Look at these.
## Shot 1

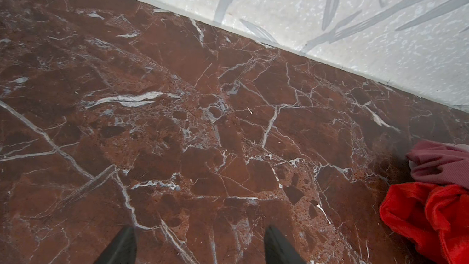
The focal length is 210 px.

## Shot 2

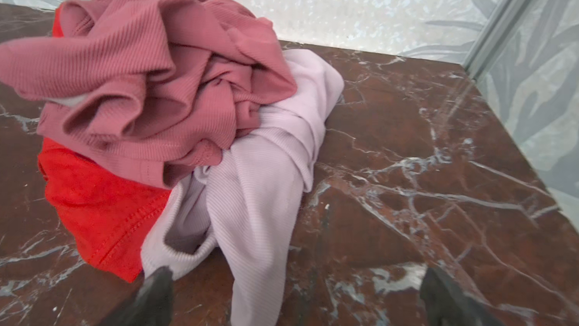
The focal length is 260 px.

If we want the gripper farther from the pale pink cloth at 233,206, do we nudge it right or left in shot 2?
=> right
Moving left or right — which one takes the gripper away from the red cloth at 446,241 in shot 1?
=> left
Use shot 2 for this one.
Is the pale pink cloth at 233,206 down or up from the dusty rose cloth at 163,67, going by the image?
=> down
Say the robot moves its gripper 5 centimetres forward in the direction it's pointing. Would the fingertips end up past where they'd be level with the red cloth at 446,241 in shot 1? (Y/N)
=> N
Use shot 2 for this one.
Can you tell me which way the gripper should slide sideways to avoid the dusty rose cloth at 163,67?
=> right
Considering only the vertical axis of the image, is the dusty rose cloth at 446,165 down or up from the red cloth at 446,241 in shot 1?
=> up
